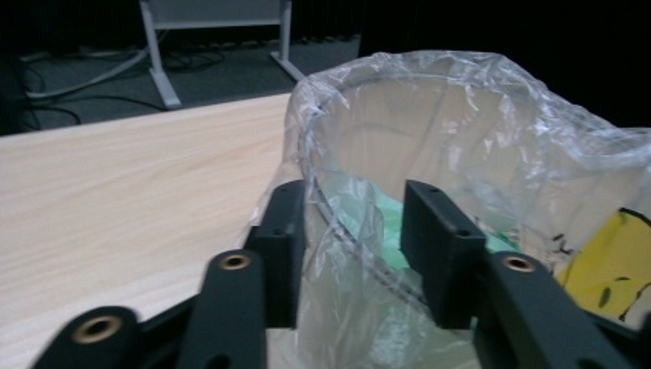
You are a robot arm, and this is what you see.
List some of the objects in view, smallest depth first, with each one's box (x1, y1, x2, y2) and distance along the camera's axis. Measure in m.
white metal stand: [140, 0, 304, 109]; 1.644 m
black cable: [23, 65, 46, 92]; 1.649 m
black cable: [98, 60, 150, 85]; 1.918 m
black cable: [58, 51, 138, 63]; 1.978 m
black cable: [163, 52, 226, 72]; 2.053 m

